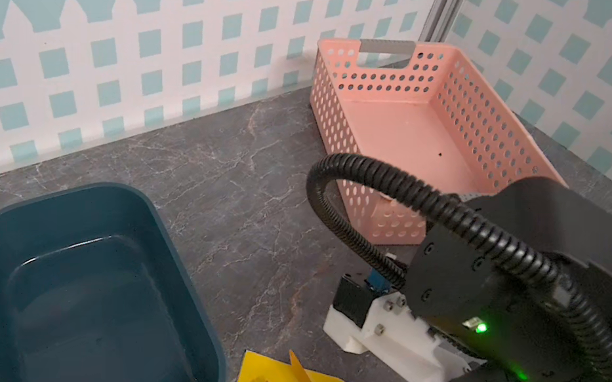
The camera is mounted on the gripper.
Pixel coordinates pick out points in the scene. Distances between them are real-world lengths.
Going straight from point (37, 129) to point (162, 210) covers 19.8 centimetres.
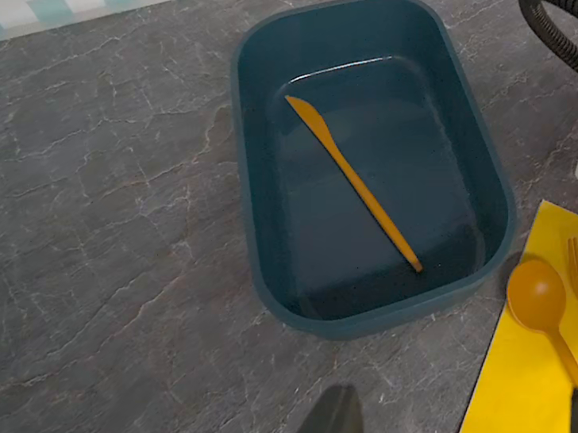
Going straight from point (476, 166) to point (76, 418) covers 28.7 centimetres.
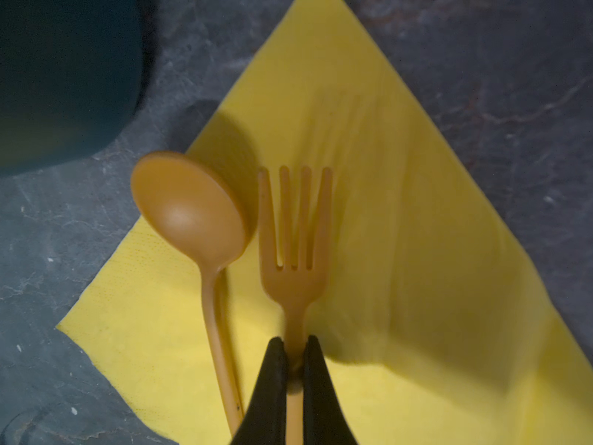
Going straight from point (213, 68) to point (20, 148) covers 5.2 centimetres.
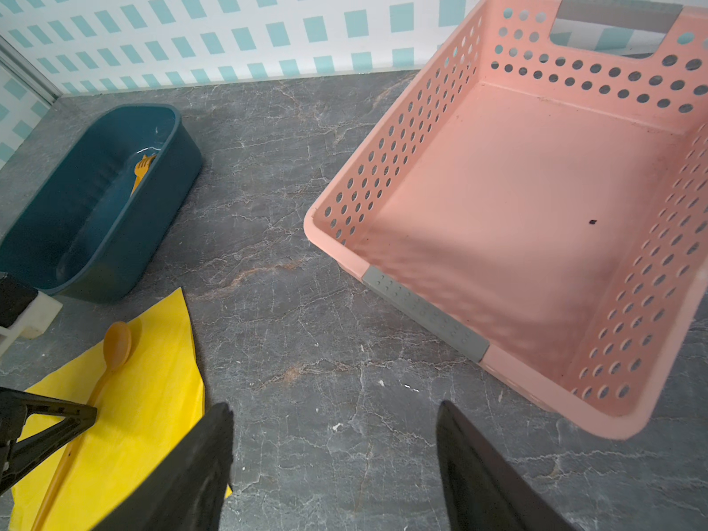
Going straight from point (170, 99) to point (549, 439) covers 63.6 centimetres.
